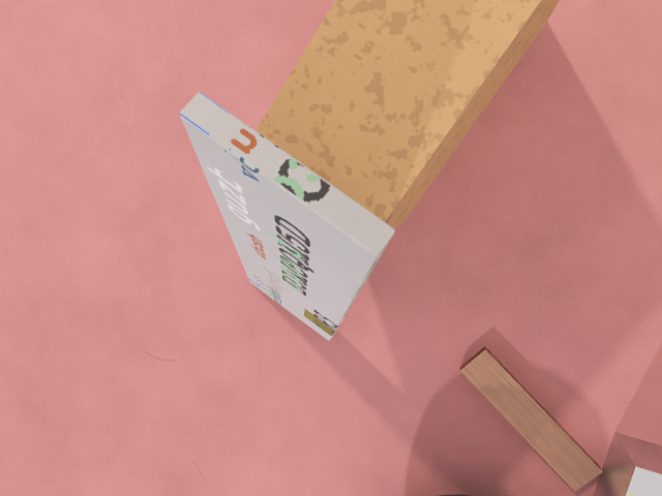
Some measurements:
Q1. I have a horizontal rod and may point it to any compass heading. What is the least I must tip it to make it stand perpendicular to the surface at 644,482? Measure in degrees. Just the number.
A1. 90

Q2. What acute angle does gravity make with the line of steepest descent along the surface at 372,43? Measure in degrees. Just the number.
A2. 90

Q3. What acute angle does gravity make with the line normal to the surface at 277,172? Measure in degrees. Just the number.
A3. 27

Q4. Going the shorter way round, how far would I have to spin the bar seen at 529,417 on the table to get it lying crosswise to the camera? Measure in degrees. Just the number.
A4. 45

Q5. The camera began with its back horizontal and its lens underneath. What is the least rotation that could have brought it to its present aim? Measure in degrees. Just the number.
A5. 15

